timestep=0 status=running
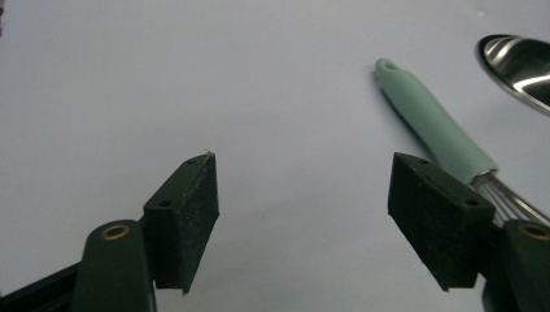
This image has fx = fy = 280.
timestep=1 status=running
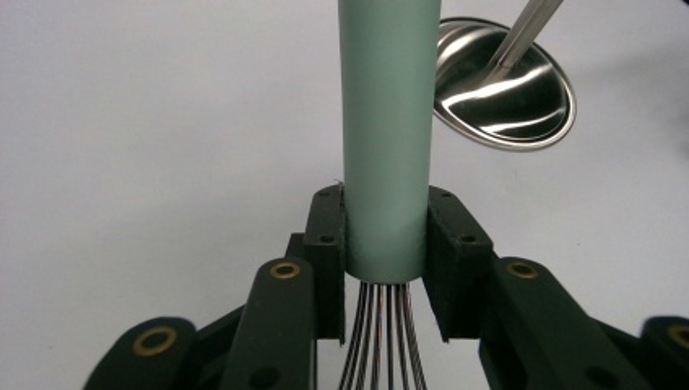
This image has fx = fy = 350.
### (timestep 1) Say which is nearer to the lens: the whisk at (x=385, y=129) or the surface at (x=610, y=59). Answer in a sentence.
The whisk at (x=385, y=129) is closer to the camera.

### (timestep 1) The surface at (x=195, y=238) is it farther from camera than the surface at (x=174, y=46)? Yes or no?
no

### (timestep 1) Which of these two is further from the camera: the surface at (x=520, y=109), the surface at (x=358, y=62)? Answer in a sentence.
The surface at (x=520, y=109) is the more distant one.

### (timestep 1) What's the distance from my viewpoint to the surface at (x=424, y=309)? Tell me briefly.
Close to 200 millimetres.

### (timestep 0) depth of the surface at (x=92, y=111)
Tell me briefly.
Roughly 182 millimetres from the viewpoint.

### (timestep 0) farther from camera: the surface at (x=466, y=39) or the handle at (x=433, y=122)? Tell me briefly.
Farther: the surface at (x=466, y=39)

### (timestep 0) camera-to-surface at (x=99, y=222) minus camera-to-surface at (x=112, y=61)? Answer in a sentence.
That's about -76 millimetres.

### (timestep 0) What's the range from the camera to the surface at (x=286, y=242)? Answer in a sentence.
Its depth is about 146 millimetres.

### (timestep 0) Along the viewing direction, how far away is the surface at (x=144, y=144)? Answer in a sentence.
The surface at (x=144, y=144) sits about 171 millimetres away.

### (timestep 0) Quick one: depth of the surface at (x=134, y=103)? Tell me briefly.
Roughly 191 millimetres.

